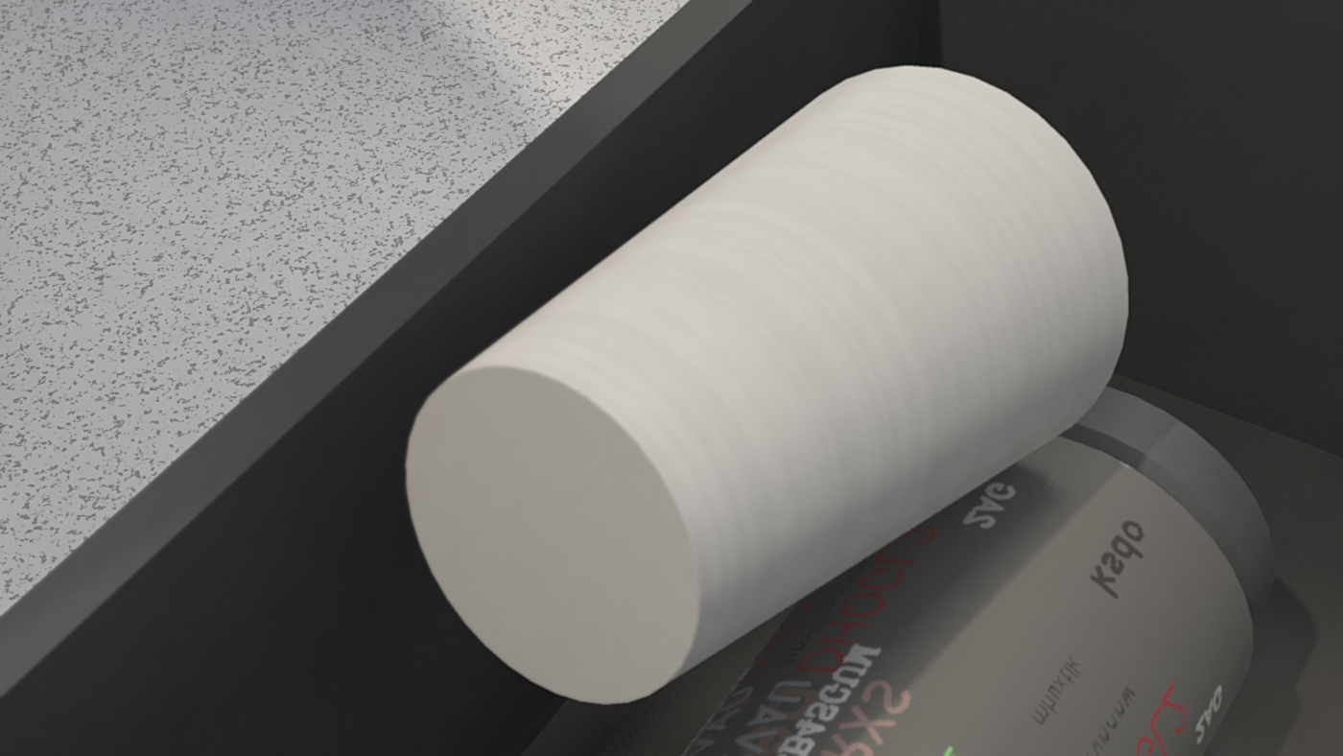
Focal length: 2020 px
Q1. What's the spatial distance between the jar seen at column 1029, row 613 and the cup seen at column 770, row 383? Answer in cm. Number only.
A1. 7.8

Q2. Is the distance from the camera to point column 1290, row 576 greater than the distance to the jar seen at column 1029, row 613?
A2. yes

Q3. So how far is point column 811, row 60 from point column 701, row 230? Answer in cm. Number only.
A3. 11.5

